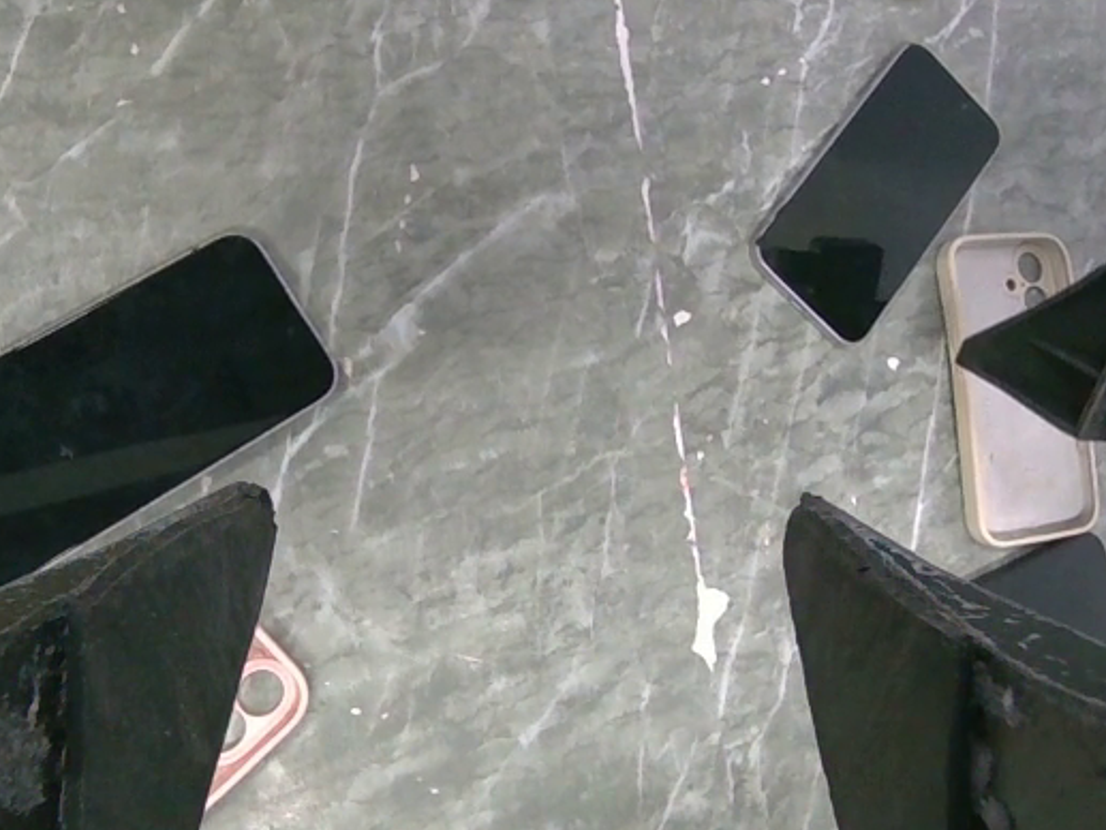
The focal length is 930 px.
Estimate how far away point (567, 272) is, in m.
0.389
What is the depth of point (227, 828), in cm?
33.1
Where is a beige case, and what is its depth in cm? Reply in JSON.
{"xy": [1002, 272], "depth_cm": 46.5}
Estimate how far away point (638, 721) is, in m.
0.386
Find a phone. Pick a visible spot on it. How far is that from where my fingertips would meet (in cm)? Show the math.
Where the fingertips would meet: at (524, 506), depth ≈ 14.9 cm
Phone: at (13, 460), depth ≈ 31.4 cm
Forward = object depth − fingertip depth = 31.4 − 14.9 = 16.5 cm
Right of the fingertips ≈ -18.2 cm
Down from the fingertips ≈ 0.4 cm
Distance = √(forward² + right² + down²) = √(16.5² + (-18.2)² + 0.4²) = 24.6 cm
